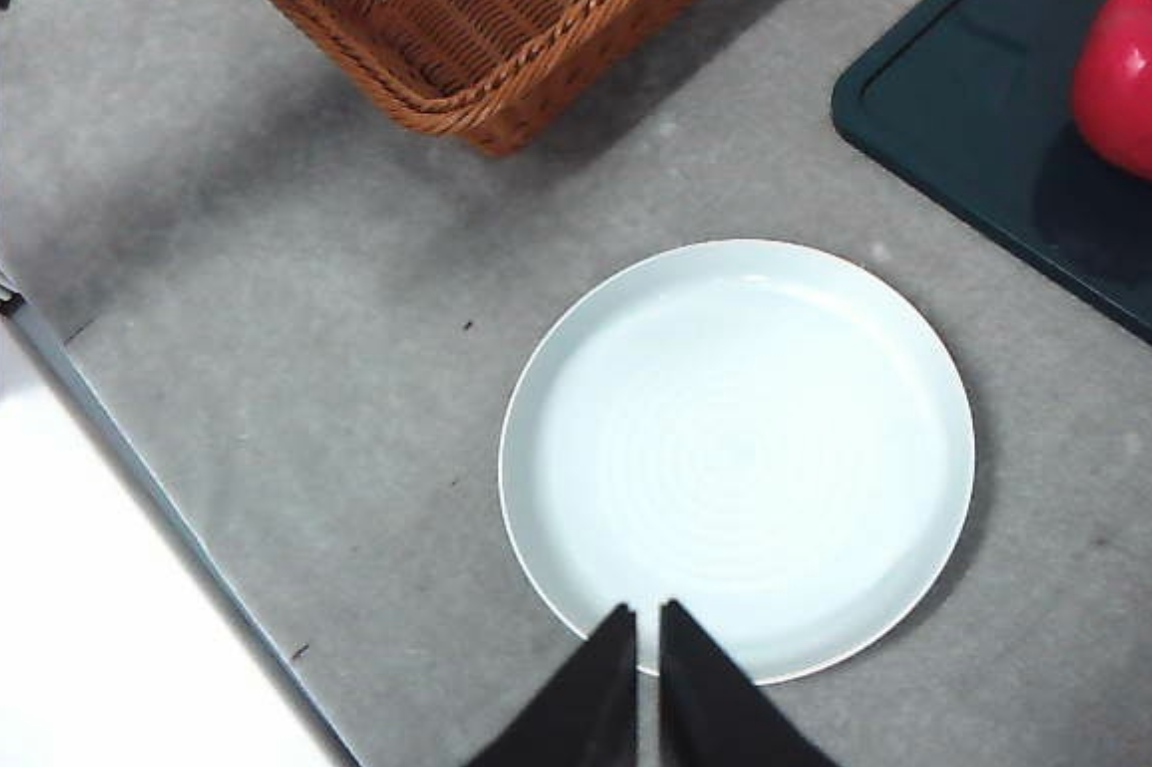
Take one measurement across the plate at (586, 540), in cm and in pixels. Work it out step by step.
True size ≈ 18.6 cm
Opposite edges: (502, 424), (972, 492)
Size in the image = √((972 − 502)² + (492 − 424)²) = 475 px
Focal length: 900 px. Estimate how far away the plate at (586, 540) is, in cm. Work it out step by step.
Distance = focal length × true size / size in the image = 900 × 18.6 / 475 = 35.2 cm
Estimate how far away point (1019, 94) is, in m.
0.403
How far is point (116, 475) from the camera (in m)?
0.429
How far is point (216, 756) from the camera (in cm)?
36.4
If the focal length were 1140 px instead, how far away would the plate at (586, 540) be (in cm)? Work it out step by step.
Distance = focal length × true size / size in the image = 1140 × 18.6 / 475 = 44.6 cm
